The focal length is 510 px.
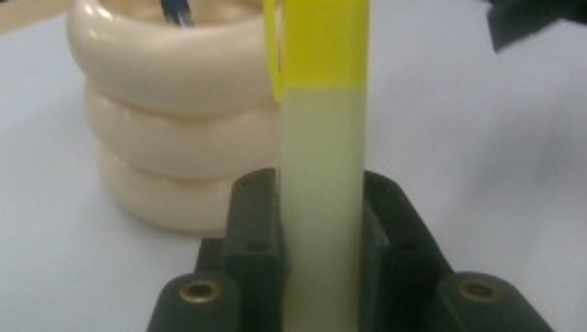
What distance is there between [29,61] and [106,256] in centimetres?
19.2

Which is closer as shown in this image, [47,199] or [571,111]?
[47,199]

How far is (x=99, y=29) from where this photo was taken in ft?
0.594

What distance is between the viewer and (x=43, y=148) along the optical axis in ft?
0.895

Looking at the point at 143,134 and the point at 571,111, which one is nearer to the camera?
the point at 143,134

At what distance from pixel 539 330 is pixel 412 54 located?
1.135ft

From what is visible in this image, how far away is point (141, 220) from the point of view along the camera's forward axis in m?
0.238

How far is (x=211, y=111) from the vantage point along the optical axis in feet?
0.622

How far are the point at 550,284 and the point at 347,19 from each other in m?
0.194

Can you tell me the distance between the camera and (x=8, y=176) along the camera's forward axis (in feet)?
0.831

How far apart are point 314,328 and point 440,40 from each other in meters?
0.362

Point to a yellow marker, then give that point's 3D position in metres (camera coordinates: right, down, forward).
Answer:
(321, 190), at (0.005, 0.004, 0.087)

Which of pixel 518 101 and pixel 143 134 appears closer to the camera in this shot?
pixel 143 134

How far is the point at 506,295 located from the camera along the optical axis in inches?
2.77

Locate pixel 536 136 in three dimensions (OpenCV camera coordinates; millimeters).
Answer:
(147, -18, 317)

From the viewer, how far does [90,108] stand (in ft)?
0.697

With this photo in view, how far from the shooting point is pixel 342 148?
0.087m

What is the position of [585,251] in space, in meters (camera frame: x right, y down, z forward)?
(0.138, 0.041, 0.246)
